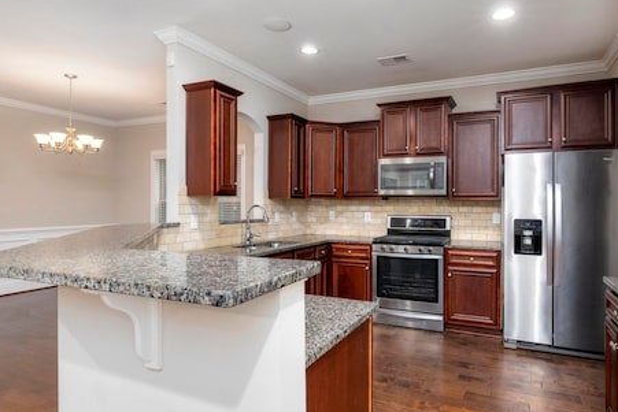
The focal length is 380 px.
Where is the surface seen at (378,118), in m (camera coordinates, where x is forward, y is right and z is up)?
(4.90, 0.92, 1.14)

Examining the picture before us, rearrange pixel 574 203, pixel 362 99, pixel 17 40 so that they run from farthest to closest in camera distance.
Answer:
1. pixel 362 99
2. pixel 17 40
3. pixel 574 203

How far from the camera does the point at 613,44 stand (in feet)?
10.8

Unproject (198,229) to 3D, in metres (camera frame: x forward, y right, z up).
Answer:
(3.69, -1.02, -0.22)

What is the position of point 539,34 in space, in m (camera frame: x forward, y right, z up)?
(3.20, 2.03, 1.50)

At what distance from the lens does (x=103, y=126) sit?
285 inches

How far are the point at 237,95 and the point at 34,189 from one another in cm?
437

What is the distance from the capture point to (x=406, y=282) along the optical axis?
4.03 meters

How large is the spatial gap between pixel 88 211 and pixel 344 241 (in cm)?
493

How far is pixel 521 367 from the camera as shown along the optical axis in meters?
2.96

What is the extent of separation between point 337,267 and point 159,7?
3.04m

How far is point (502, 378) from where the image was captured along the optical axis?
277 centimetres

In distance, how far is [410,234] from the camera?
4.57 metres

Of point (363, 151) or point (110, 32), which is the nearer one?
point (110, 32)

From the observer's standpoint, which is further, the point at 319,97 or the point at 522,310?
the point at 319,97

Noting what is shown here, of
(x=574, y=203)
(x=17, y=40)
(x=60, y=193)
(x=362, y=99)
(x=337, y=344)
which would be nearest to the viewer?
(x=337, y=344)

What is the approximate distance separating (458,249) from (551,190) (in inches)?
40.6

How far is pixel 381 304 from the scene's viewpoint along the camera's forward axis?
13.7 feet

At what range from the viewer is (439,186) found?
13.3 ft

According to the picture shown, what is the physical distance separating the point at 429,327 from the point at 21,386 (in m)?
3.45

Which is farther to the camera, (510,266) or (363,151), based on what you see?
(363,151)

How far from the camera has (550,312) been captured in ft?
10.6

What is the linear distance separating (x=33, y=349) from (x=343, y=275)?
118 inches
